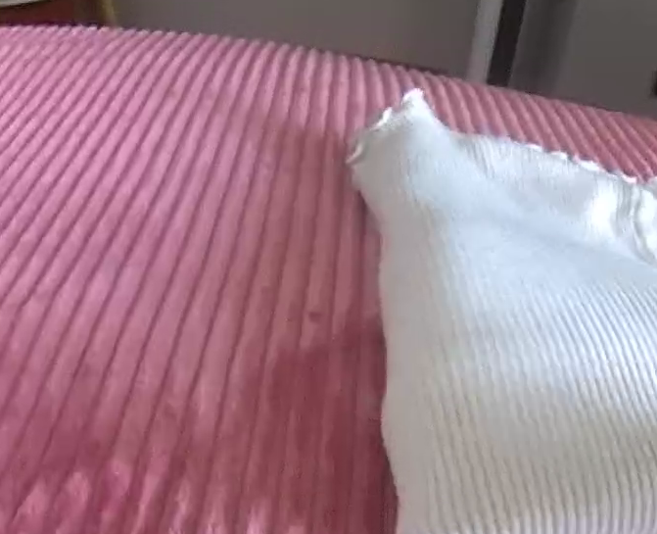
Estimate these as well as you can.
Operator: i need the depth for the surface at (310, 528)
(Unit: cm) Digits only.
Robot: 22.9
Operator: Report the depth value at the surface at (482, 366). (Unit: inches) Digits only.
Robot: 9.0
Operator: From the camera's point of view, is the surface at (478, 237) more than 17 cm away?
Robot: Yes
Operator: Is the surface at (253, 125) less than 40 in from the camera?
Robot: Yes
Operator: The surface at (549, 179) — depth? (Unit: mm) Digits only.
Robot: 373
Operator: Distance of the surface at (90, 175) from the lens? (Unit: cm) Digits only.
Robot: 41.1
